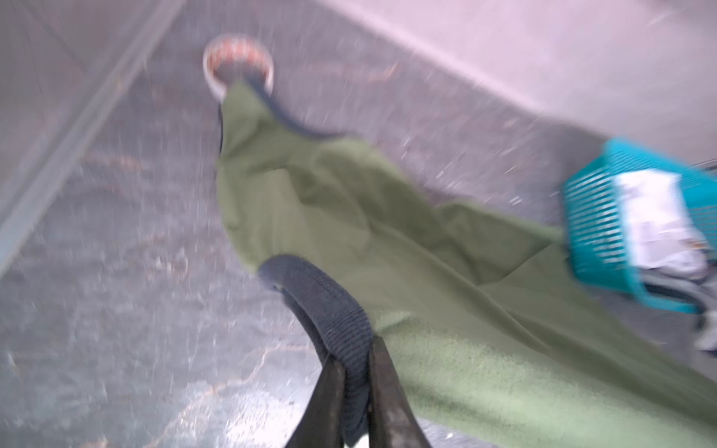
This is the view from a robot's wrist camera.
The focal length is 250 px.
(1) Is pixel (259, 329) more distant from the camera than 40 cm?
Options: No | Yes
Solution: No
(2) What's nearer the camera in this picture, pixel (76, 263) or pixel (100, 79)?
Options: pixel (76, 263) | pixel (100, 79)
Solution: pixel (76, 263)
(3) How far does pixel (168, 130) lie from the point of view of this shot?
Options: 33.2 cm | 51.4 cm
Solution: 33.2 cm
(4) From this vantage point, how far off is pixel (75, 341)?
Options: 25.8 cm | 45.3 cm
Solution: 25.8 cm
(5) Tell me the distance between pixel (76, 263) and pixel (100, 79).
Options: 25.4 cm | 39.5 cm | 16.3 cm
Solution: 25.4 cm
(6) Say the depth of pixel (237, 242).
Options: 120.2 cm | 49.0 cm | 31.3 cm | 76.7 cm
Solution: 31.3 cm
(7) Please estimate how far pixel (75, 341) lies from pixel (168, 130).
Options: 16.6 cm | 24.3 cm
Solution: 24.3 cm
